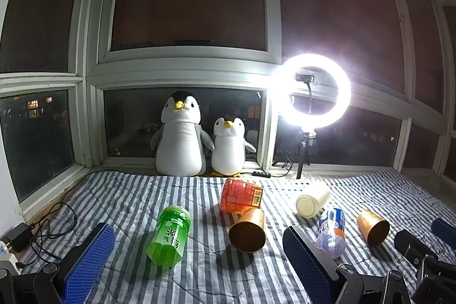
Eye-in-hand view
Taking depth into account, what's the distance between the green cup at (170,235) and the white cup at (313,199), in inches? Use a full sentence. The green cup at (170,235) and the white cup at (313,199) are 14.7 inches apart.
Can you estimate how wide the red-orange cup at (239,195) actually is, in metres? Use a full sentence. For the red-orange cup at (239,195), the width is 0.100 metres.
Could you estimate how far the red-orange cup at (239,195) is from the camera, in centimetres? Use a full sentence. From the lens, the red-orange cup at (239,195) is about 48.6 centimetres away.
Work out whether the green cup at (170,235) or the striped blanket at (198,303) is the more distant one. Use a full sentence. Of the green cup at (170,235) and the striped blanket at (198,303), the one with the larger depth is the green cup.
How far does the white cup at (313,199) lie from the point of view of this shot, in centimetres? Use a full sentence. In camera coordinates, the white cup at (313,199) has a depth of 47.1 centimetres.
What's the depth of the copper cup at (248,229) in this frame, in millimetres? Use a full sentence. From the lens, the copper cup at (248,229) is about 413 millimetres away.
